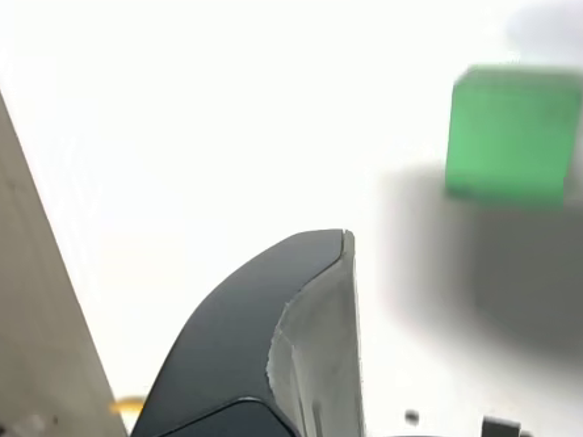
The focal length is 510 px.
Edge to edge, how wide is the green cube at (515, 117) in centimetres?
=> 4.2 cm
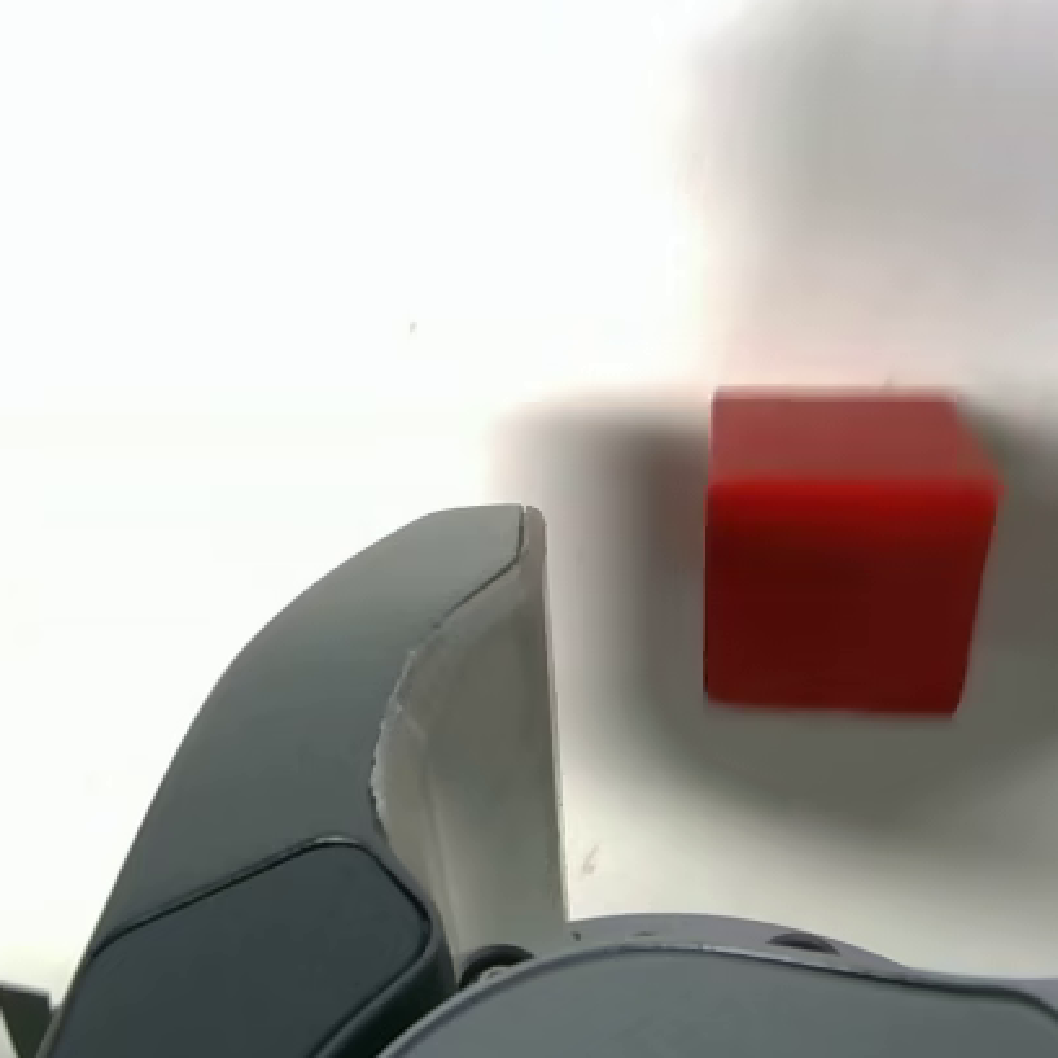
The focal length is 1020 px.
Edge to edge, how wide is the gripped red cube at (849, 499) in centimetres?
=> 4.1 cm
